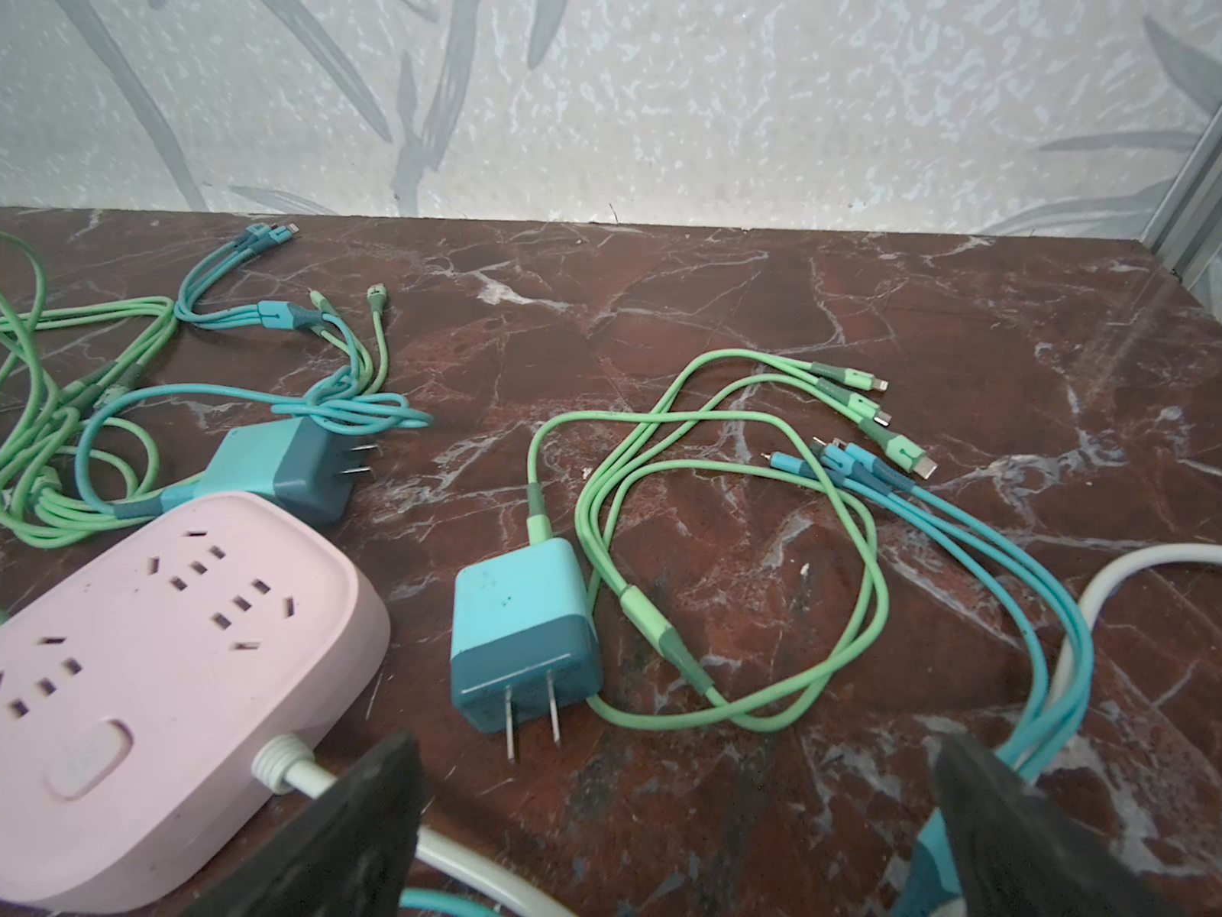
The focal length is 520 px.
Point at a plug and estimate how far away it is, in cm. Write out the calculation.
Pixel: (525, 641)
Opposite edges: (451, 668), (596, 633)
Size in pixels = √((596 − 451)² + (668 − 633)²) = 149 px
Physical size ≈ 4.2 cm
Distance = focal length × physical size ÷ size in pixels = 520 × 4.2 ÷ 149 = 14.7 cm
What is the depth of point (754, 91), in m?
0.371
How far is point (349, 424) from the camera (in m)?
0.224
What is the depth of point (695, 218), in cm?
43.1
